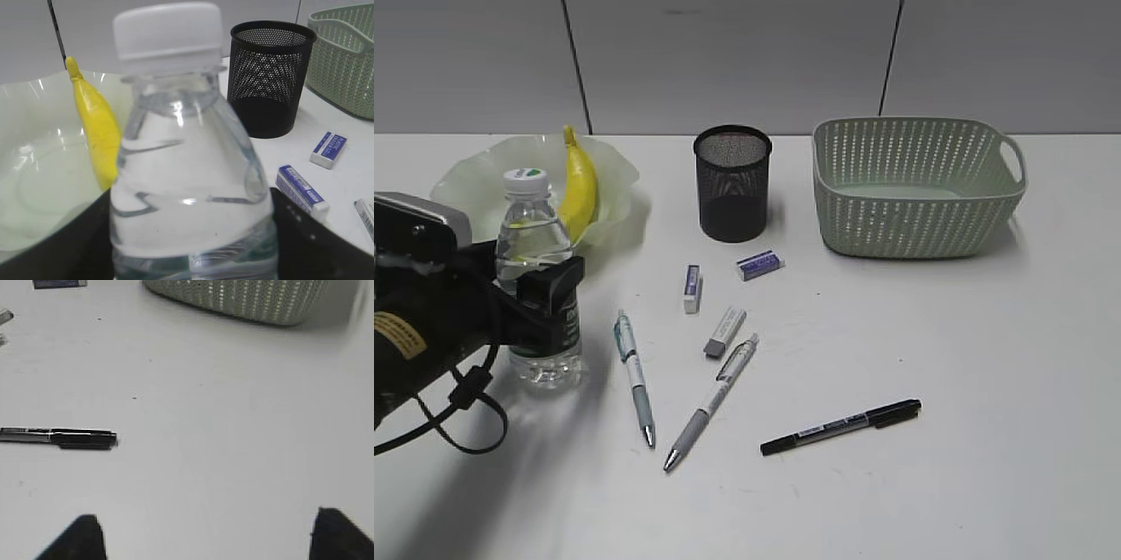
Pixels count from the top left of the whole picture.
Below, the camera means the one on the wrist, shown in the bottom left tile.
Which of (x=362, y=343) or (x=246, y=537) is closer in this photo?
(x=246, y=537)

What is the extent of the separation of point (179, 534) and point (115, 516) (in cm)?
4.7

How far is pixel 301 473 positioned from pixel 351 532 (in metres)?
0.304

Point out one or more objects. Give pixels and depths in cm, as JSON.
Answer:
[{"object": "black pen", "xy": [23, 433], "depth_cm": 41.4}]

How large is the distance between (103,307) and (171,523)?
0.779 ft

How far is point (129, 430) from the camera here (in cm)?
42.6

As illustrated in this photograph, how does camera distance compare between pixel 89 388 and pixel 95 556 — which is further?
pixel 89 388

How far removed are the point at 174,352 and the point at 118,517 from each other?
171 millimetres

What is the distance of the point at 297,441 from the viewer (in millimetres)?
423

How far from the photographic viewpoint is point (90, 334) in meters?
0.495

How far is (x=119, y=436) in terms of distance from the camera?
0.422 metres

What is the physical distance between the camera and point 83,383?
45.7 centimetres

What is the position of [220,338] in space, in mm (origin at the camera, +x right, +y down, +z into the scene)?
(30, -74, 496)

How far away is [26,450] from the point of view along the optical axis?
0.412 meters

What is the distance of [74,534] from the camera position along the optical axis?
0.105 metres

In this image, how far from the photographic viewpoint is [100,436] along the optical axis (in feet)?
1.352

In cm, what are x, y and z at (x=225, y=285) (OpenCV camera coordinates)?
(3.4, -12.0, 48.5)

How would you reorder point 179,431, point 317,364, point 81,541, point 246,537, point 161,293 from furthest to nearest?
point 161,293
point 317,364
point 179,431
point 246,537
point 81,541
